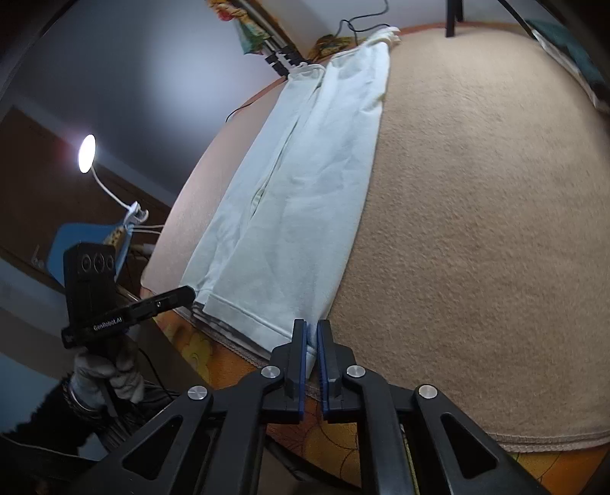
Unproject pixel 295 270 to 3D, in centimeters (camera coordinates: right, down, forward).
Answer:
(-0.8, 0.5, 16.0)

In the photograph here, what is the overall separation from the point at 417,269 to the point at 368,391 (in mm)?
78

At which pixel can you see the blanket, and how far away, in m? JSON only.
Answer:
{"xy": [477, 229], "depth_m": 0.104}

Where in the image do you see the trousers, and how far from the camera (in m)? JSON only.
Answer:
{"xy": [297, 190], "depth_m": 0.196}

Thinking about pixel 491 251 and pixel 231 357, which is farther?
pixel 231 357

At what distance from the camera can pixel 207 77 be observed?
53.9 cm

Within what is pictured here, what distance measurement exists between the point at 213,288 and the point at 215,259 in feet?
0.129

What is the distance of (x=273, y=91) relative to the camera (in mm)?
444

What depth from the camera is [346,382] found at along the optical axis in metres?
0.072

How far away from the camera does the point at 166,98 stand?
63.4 centimetres

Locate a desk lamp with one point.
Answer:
[87, 152]

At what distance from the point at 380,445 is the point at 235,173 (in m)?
0.333

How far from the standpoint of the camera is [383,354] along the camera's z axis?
0.114 m

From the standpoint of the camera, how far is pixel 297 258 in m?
0.164

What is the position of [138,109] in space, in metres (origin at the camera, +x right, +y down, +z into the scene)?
(-0.780, -0.714, 0.694)

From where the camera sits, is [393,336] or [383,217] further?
[383,217]

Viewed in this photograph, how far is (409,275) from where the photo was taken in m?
0.121

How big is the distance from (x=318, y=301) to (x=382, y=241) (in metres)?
0.054

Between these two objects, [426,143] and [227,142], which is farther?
[227,142]

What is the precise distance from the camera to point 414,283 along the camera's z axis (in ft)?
0.387
